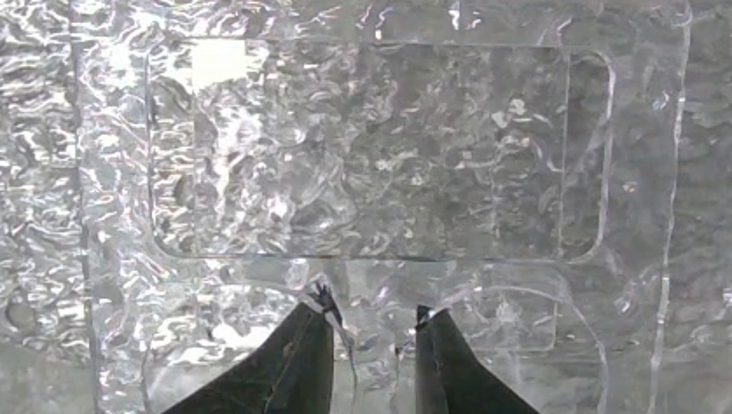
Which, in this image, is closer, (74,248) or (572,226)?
(572,226)

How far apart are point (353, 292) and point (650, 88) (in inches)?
4.06

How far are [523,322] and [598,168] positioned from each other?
50 mm

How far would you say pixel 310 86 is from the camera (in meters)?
0.208

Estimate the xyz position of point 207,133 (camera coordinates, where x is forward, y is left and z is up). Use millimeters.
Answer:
(212, 44, 20)

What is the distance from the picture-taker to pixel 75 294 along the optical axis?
242 mm

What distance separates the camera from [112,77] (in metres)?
0.220

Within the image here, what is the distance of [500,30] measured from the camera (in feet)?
0.671

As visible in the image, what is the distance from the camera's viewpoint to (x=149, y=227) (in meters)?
0.219

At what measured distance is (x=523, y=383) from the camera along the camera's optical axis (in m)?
0.227

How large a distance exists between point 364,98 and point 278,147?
0.089ft

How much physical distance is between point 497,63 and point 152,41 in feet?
0.314

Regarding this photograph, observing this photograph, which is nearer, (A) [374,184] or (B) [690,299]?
(A) [374,184]

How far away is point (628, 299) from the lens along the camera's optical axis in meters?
0.219

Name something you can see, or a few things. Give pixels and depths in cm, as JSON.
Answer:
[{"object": "tray", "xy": [374, 152], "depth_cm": 20.9}]

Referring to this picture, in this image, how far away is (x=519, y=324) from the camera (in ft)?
0.723

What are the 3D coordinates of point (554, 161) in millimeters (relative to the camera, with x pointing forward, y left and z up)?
(209, -53, 13)
